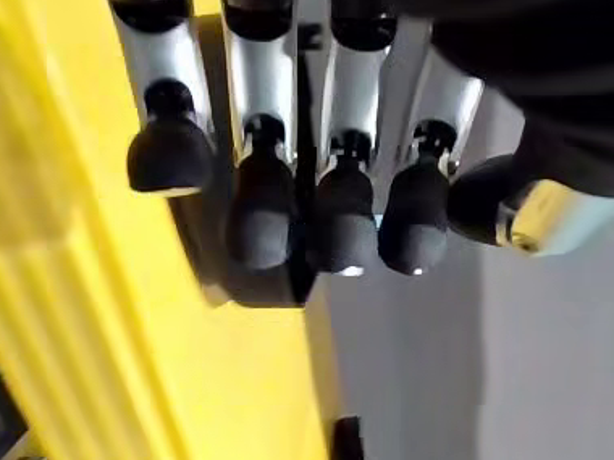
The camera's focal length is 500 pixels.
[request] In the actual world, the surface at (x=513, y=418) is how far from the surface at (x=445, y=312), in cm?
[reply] The distance is about 26.5 centimeters.
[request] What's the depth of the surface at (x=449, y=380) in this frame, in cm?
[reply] It's about 91.5 centimeters away.
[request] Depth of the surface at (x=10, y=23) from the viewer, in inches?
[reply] It's 4.8 inches away.
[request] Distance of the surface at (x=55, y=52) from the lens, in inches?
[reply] Depth: 5.0 inches.
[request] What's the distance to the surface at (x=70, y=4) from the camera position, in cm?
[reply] About 13.8 centimeters.
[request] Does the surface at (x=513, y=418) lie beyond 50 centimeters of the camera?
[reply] yes
